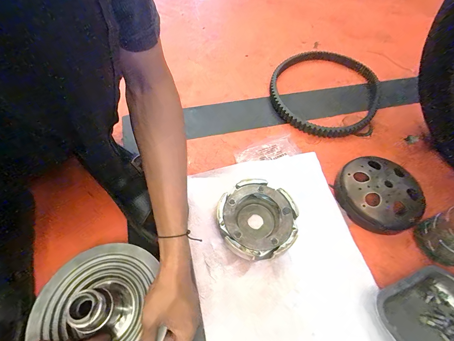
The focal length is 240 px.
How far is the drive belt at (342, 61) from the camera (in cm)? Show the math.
Endpoints: (269, 94), (378, 94)
Actual size ~ 29.9 cm
Size in the image = 378 - 269 = 109 px
Depth = focal length * actual size / size in the image = 240 * 29.9 / 109 = 65.8 cm
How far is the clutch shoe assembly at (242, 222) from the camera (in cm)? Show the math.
Endpoints: (216, 214), (299, 214)
Actual size ~ 14.8 cm
Size in the image = 299 - 216 = 83 px
Depth = focal length * actual size / size in the image = 240 * 14.8 / 83 = 42.8 cm
